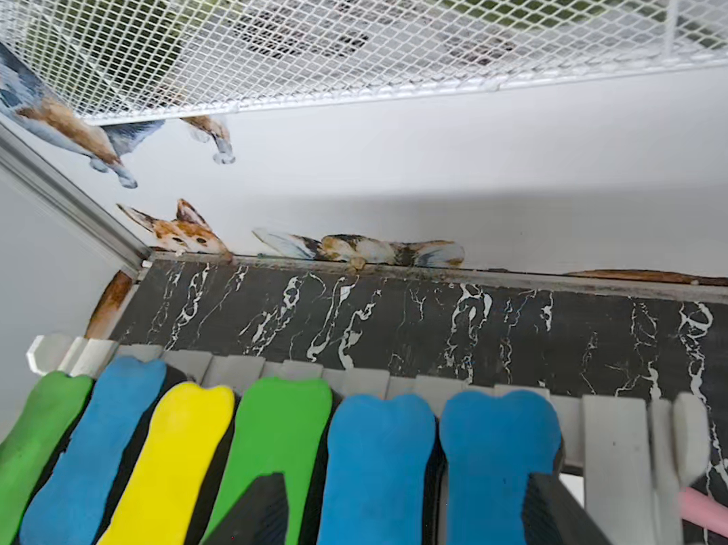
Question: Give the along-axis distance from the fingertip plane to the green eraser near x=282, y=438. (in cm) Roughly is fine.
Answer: Looks like 5 centimetres.

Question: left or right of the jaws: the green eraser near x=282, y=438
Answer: Easy: left.

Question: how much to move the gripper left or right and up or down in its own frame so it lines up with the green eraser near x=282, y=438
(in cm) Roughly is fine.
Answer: Move the gripper 5 centimetres to the left and 5 centimetres down.

